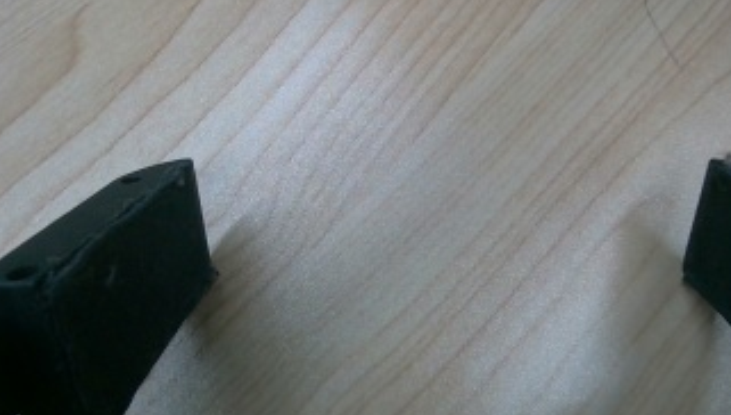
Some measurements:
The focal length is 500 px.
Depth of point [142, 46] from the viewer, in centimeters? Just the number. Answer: 11.9
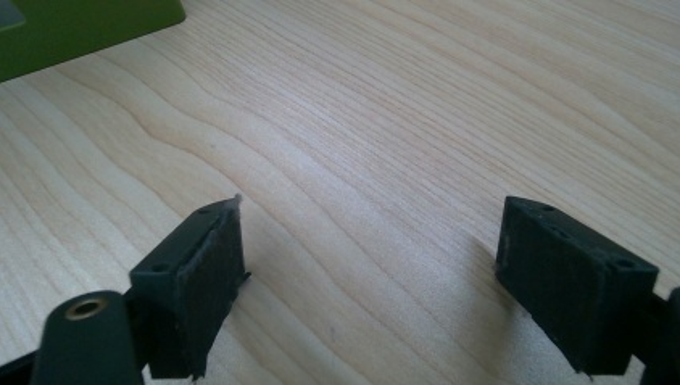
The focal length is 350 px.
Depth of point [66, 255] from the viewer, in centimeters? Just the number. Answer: 10.4
